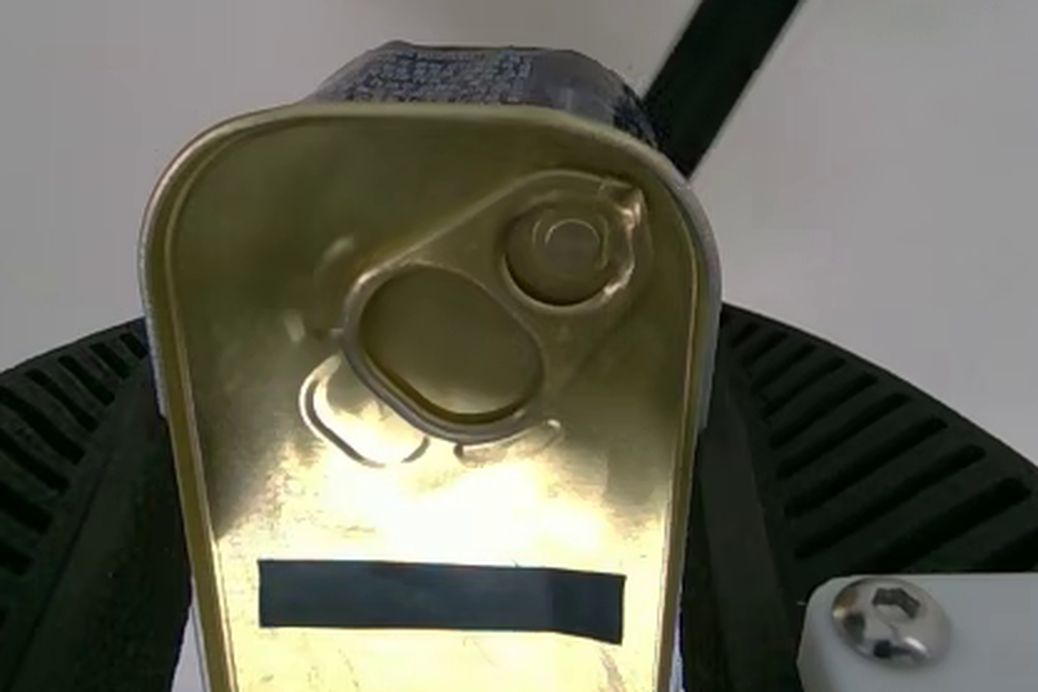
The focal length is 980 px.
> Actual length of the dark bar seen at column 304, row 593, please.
3.8 cm
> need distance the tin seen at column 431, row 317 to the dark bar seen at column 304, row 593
3.4 cm
